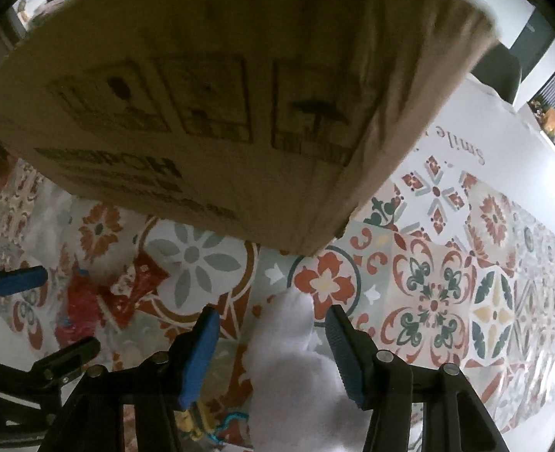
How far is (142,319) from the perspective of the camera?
0.456 ft

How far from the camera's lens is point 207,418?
4.12 inches

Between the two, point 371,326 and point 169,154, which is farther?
point 371,326

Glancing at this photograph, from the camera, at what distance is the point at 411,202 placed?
17.3 centimetres

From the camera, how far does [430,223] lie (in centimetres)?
16.8

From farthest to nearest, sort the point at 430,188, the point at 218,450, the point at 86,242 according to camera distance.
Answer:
the point at 430,188 → the point at 86,242 → the point at 218,450

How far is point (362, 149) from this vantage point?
44 millimetres

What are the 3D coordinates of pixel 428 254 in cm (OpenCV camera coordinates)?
(12.0, 1.9, 16.0)

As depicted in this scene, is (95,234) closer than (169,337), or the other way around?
(169,337)

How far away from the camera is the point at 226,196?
0.280 feet

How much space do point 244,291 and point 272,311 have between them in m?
0.04

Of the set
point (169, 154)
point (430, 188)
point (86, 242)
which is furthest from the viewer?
point (430, 188)

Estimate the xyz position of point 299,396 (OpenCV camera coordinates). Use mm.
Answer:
(11, 77, 89)

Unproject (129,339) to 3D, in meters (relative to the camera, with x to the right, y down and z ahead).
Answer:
(-0.108, 0.079, 0.133)

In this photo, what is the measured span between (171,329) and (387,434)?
14.3 cm

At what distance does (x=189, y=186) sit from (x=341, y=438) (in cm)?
12.9

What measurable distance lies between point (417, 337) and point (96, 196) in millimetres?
266

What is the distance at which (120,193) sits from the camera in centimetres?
11.9

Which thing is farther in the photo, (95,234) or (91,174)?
(95,234)

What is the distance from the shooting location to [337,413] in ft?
0.27

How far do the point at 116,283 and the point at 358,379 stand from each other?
0.495 ft

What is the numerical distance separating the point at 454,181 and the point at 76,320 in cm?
33.9

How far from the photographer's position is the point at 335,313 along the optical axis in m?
0.10
